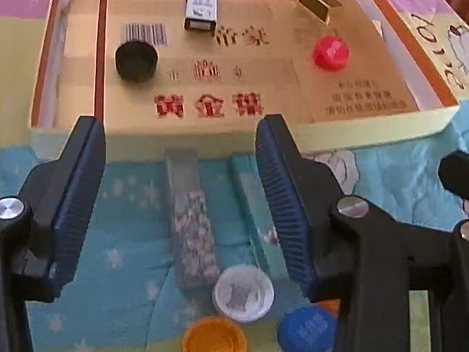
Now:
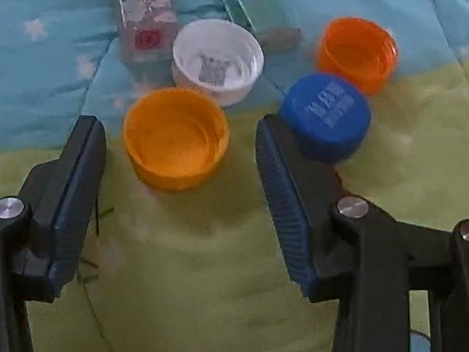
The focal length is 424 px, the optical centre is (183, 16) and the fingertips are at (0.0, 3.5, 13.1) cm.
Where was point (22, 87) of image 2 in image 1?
[108, 304]
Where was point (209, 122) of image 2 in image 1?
[235, 338]
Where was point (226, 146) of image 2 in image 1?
out of view
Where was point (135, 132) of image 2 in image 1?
[189, 344]
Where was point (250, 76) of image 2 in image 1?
[263, 303]
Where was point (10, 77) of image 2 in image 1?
[99, 296]
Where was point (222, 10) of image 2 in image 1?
[249, 246]
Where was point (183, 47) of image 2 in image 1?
[221, 286]
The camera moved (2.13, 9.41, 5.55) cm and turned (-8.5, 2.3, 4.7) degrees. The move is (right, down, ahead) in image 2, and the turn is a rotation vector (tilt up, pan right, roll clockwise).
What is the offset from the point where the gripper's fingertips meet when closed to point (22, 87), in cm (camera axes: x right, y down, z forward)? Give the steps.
Same point in image 1: (108, 304)
Lens distortion: too large to triangulate
Depth by eye ≈ 13.5 cm
Right of the camera ≈ -5.5 cm
Down from the camera ≈ 2.4 cm
From the fingertips = (right, down, depth) − fingertips = (-5.5, 2.4, 13.5) − (0.0, 3.5, 13.1) = (-5.5, -1.1, 0.4) cm
Between the fingers? no
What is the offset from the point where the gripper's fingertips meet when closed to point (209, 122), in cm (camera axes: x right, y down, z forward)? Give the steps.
Same point in image 1: (235, 338)
Lens distortion: too large to triangulate
Depth by eye ≈ 12.3 cm
Right of the camera = (x − centre x) × depth ÷ focal length = (209 − 183) × 12.3 ÷ 424 = 0.8 cm
Down from the camera = (y − centre y) × depth ÷ focal length = (122 − 16) × 12.3 ÷ 424 = 3.1 cm
From the fingertips = (right, down, depth) − fingertips = (0.8, 3.1, 12.3) − (0.0, 3.5, 13.1) = (0.8, -0.4, -0.8) cm
Between the fingers? yes
